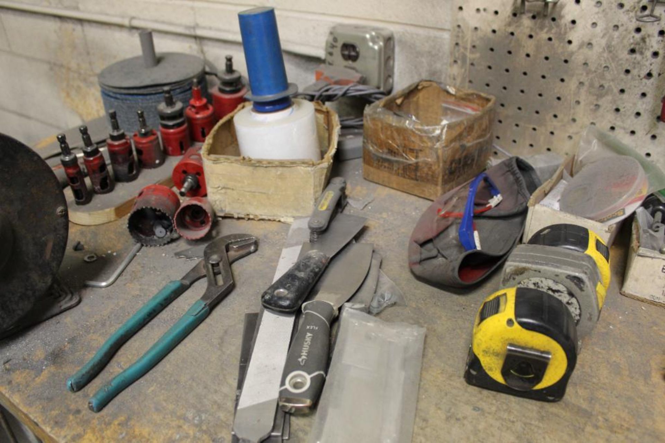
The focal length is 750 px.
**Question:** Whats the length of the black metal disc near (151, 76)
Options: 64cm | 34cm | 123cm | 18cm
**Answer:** 18cm

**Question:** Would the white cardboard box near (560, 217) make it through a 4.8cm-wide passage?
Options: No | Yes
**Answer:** No

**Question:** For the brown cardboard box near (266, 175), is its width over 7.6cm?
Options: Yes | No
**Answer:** Yes

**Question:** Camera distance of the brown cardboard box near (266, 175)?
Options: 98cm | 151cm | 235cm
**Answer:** 98cm

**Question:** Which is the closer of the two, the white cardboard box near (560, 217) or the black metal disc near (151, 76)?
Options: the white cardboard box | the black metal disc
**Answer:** the white cardboard box

